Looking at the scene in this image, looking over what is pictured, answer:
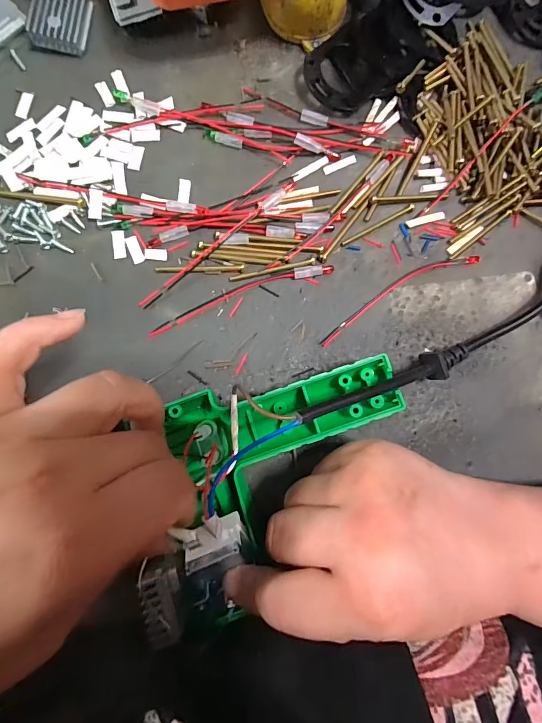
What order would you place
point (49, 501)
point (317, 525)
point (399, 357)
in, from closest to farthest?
1. point (49, 501)
2. point (317, 525)
3. point (399, 357)

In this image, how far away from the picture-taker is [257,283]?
0.243 m

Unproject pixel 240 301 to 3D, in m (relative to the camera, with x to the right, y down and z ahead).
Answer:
(-0.019, -0.040, 0.243)

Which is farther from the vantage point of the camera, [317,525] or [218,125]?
[218,125]

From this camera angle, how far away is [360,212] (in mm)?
246

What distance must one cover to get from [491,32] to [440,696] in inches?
16.06

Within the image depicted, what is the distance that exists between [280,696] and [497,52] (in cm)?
41.2

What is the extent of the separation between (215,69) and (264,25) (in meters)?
0.049

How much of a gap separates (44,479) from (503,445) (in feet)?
0.806

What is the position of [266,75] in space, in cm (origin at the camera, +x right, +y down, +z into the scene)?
(-0.3, -20.3, 24.9)

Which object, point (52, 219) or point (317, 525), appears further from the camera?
point (52, 219)

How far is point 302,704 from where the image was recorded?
0.166 metres

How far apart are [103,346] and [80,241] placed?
71 millimetres

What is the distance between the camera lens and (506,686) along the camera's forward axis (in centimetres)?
15.9

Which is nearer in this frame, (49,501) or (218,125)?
(49,501)

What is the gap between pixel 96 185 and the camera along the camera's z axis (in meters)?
0.242

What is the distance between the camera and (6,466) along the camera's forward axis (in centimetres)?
12.9

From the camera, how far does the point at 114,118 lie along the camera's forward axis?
0.812 ft

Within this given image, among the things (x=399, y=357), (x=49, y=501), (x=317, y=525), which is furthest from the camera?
(x=399, y=357)

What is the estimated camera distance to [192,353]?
241 millimetres

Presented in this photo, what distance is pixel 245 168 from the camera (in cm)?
24.8

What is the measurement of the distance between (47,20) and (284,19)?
6.12 inches

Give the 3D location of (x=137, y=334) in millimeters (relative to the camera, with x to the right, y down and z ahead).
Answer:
(-83, -18, 240)
